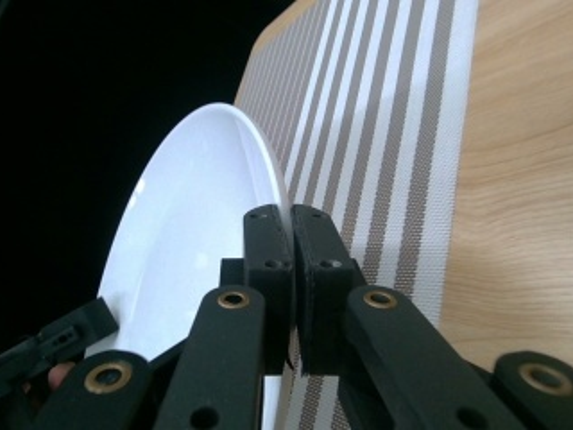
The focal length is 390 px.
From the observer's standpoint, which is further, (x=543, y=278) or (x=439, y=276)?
(x=439, y=276)

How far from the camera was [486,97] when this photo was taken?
0.642 ft

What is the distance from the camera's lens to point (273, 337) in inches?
3.07

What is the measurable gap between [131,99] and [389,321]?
107.1 cm

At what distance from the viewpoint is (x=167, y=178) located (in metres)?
0.224

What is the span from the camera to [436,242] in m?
0.187

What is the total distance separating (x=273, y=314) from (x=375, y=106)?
0.214m

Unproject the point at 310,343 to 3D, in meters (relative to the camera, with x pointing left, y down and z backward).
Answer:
(-0.005, 0.025, -0.077)

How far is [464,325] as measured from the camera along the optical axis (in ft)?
0.533

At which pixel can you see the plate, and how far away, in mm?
(187,223), 212 mm

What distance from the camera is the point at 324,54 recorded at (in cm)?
34.4

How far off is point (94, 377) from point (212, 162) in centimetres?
15.2

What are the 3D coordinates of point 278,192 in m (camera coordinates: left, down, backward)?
(0.002, -0.006, -0.108)

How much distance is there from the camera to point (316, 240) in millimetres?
85

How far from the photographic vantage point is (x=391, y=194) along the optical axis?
0.722ft

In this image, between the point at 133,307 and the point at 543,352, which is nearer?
the point at 543,352

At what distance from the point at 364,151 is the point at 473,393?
213 millimetres

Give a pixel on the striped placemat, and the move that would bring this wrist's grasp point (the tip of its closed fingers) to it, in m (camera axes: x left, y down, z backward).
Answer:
[384, 115], offset (-0.062, -0.069, -0.137)

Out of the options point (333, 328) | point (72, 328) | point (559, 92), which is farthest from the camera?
point (72, 328)
